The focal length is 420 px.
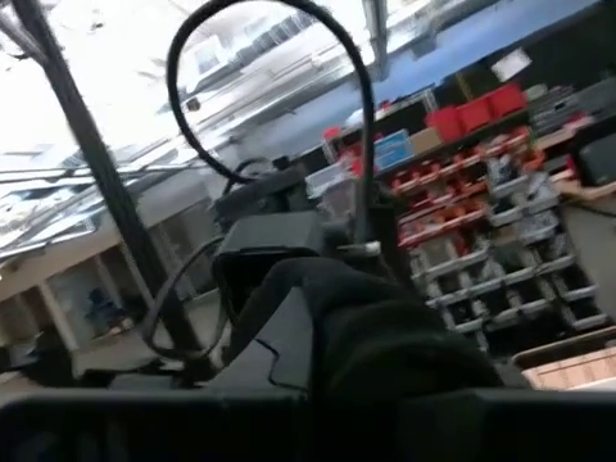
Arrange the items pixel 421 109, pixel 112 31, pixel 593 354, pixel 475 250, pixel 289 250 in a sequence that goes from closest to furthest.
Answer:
1. pixel 289 250
2. pixel 593 354
3. pixel 475 250
4. pixel 112 31
5. pixel 421 109

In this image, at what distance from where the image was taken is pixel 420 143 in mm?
2206

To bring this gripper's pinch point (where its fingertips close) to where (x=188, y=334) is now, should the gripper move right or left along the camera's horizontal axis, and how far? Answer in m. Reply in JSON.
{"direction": "left", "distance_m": 0.199}

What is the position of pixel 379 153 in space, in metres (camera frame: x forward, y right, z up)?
(2.253, 0.372, 0.412)

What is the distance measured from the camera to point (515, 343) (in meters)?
2.197

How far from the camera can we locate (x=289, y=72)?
15.074 ft

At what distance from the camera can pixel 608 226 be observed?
3.511m

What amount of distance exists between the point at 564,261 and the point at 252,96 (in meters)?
3.476

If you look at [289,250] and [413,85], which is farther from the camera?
[413,85]

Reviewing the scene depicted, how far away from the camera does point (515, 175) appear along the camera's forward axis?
211.2 cm

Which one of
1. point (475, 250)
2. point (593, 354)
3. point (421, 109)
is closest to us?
point (593, 354)

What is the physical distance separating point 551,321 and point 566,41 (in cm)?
352.6

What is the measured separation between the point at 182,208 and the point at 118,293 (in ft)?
4.102

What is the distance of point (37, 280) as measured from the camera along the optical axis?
177.98 inches

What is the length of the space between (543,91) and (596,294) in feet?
10.109

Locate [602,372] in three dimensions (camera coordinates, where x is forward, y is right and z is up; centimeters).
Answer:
(67.2, 44.9, -21.8)

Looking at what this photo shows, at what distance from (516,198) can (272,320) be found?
7.452 feet

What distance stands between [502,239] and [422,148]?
0.616m

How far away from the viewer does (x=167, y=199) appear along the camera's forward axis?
4952mm

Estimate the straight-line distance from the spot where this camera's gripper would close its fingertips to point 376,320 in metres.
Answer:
0.030

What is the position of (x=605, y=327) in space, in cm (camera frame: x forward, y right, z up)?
(207.9, 140.0, -46.0)

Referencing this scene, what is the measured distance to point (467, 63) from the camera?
4.554 metres

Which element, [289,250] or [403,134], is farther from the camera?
[403,134]

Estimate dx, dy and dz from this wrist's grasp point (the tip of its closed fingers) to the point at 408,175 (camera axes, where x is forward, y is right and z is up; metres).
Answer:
(2.162, 0.529, 0.317)

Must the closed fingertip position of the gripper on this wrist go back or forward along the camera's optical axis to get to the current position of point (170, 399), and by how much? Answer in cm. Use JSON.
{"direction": "back", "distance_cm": 7.6}

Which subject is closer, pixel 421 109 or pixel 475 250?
pixel 475 250

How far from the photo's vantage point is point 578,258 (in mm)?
2140
